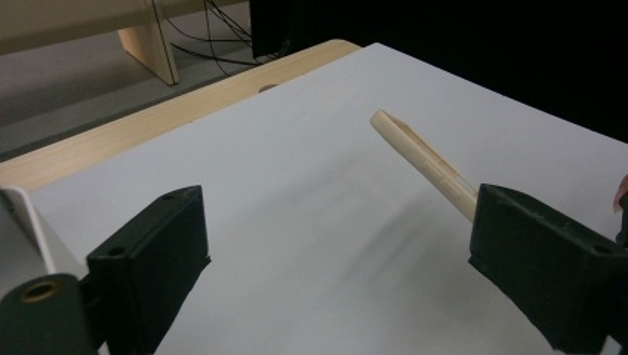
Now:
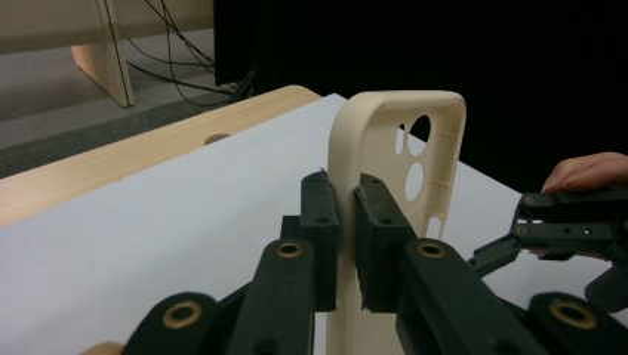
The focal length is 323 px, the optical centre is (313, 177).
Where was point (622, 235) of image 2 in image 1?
out of view
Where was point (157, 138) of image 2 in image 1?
[216, 90]
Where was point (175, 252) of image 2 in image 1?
[245, 175]
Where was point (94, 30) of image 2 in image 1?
[139, 12]
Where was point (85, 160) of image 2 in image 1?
[158, 110]
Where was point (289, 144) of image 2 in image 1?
[336, 88]
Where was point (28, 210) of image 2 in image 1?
[121, 149]
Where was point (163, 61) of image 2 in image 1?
[203, 40]
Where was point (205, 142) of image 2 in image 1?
[258, 92]
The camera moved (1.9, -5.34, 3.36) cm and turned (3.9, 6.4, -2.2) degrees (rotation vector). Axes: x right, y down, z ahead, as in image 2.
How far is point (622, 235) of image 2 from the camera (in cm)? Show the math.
In image 1: out of view, so can't triangulate
Depth by eye ≈ 17.1 cm
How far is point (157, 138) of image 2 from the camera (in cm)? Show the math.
In image 1: (216, 90)
Lens distortion: small
Without the rotation = (216, 90) rotated by (-3.9, -6.4, 2.2) degrees = (180, 106)
Shift in y = 106 - 138 = -32 px
Pixels from centre = 106 - 177 = -71 px
Depth = (focal length * move down - pixels from centre * move ahead) / shift = (323 * (-5.34) - (-71) * 3.36) / (-32) = (-1724.82 - (-238.56)) / (-32) = -1486.26 / (-32) = 46.4 cm
